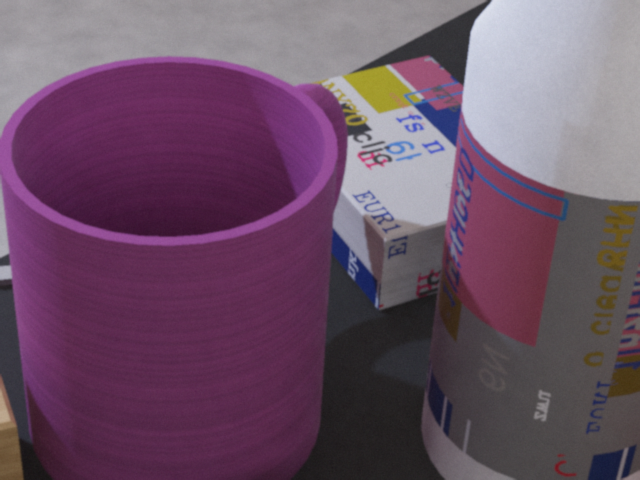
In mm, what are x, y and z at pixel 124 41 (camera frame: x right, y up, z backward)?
(-252, 256, -1799)

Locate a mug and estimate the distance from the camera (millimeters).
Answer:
(172, 311), 318 millimeters

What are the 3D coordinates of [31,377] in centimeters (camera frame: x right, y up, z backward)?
(-7.4, -3.5, -35.7)

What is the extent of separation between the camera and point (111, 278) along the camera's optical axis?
313mm

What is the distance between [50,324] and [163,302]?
1.34 inches

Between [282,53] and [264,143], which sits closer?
[264,143]

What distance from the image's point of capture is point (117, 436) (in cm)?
34.4

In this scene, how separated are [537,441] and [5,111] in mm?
1390

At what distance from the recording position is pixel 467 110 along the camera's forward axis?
322 mm

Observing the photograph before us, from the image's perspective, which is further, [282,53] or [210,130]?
[282,53]

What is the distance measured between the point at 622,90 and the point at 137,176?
0.150 metres

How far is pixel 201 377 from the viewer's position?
0.332 meters

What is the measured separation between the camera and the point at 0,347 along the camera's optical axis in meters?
0.411

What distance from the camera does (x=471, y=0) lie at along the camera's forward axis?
1.932 m

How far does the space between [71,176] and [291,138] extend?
60mm

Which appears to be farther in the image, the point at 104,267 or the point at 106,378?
the point at 106,378

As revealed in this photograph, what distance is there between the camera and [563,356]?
33.1cm

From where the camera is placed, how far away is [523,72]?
0.299 metres
